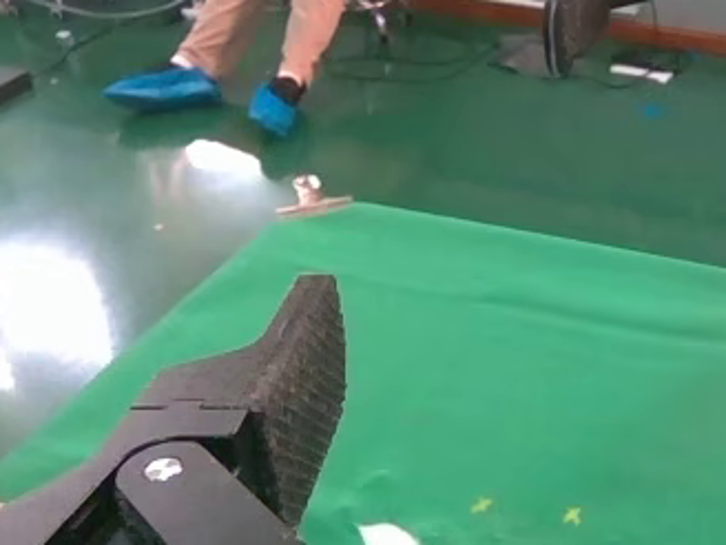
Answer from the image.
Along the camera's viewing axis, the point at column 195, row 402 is 0.128 m out.
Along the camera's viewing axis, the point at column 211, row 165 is 2.848 m out.
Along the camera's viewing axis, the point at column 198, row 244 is 2.503 m out.
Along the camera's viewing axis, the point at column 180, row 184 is 2.765 m out.
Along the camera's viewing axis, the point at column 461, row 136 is 2.856 m out.
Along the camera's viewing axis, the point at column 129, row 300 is 2.343 m out.
